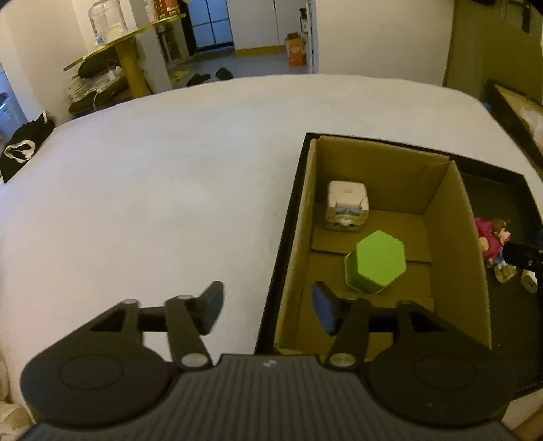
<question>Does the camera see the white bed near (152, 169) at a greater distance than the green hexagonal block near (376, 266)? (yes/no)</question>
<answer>Yes</answer>
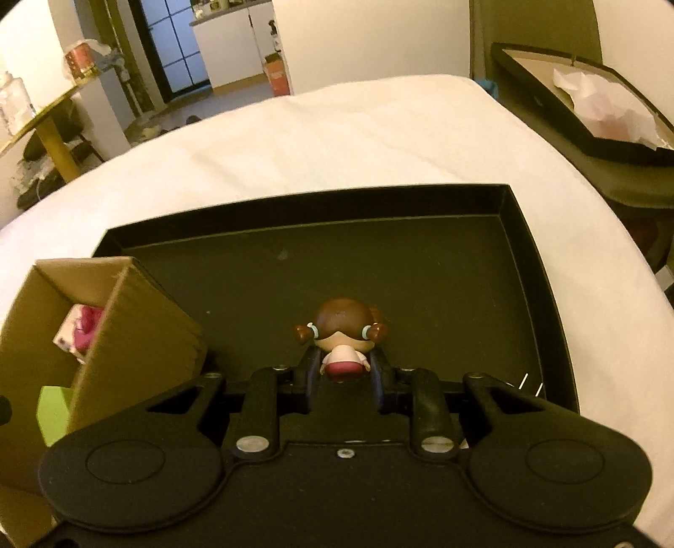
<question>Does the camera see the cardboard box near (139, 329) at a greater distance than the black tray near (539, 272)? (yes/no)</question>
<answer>No</answer>
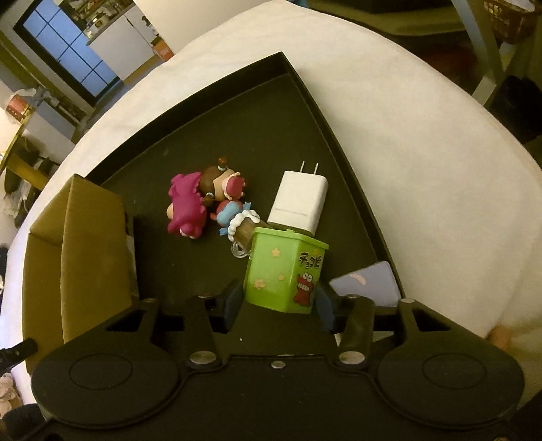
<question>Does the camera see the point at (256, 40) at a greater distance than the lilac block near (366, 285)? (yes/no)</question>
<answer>Yes</answer>
